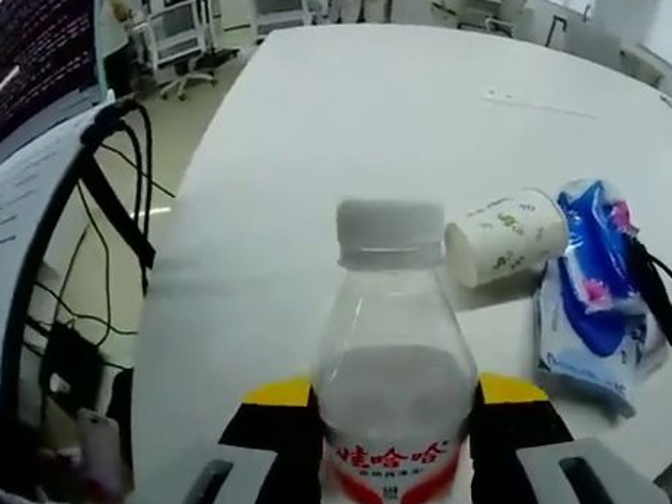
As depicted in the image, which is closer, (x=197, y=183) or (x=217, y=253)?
(x=217, y=253)

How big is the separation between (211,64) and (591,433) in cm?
351.7

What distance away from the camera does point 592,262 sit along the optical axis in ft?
0.68

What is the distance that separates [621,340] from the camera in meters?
0.17

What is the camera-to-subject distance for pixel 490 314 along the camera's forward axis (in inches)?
8.46

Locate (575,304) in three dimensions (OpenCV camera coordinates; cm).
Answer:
(19.1, 4.6, 19.3)

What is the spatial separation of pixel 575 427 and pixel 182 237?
0.39m

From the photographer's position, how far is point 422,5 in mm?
2216

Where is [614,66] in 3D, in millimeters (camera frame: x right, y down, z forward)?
(1514, -1083, 951)

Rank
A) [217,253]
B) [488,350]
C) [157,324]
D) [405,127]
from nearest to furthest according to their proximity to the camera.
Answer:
[488,350] → [157,324] → [217,253] → [405,127]

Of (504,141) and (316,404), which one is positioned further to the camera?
(504,141)

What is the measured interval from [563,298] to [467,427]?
0.20 meters

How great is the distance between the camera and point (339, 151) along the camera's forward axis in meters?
0.35

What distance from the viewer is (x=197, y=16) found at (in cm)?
173.5

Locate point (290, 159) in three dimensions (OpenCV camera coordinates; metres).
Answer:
(-0.056, -0.107, 0.346)

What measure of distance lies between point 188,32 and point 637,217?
285.3 centimetres

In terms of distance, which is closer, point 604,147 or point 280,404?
point 280,404

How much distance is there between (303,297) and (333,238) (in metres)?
0.06

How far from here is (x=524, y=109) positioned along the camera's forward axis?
41.3 centimetres

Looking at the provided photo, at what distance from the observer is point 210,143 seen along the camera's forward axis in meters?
0.39

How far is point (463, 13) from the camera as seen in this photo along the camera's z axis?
7.743 ft

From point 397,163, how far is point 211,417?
1.004 ft

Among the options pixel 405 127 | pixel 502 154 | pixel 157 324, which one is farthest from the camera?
pixel 405 127
